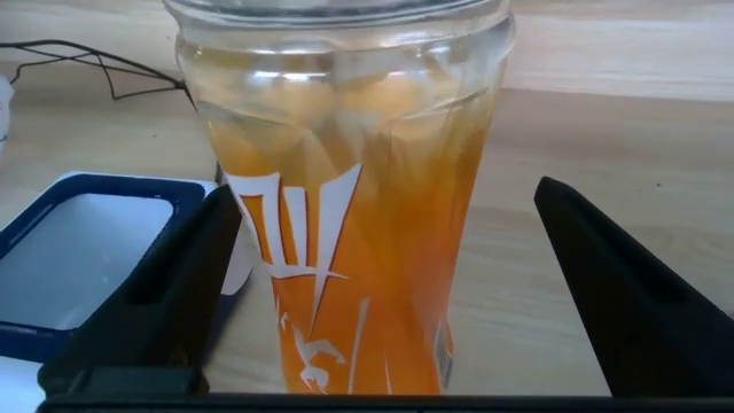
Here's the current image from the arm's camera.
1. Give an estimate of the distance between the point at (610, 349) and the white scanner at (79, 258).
Somewhere around 7.6 inches.
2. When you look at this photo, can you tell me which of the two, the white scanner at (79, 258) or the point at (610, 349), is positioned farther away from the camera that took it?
The white scanner at (79, 258) is the more distant one.
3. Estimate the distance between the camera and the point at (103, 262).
About 6.2 inches.
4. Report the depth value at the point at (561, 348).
Roughly 7.3 inches from the viewpoint.
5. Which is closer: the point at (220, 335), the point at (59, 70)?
The point at (220, 335), by the look of it.
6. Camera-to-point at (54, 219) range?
I'd estimate 7.0 inches.
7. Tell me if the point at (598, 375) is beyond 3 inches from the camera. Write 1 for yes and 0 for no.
1
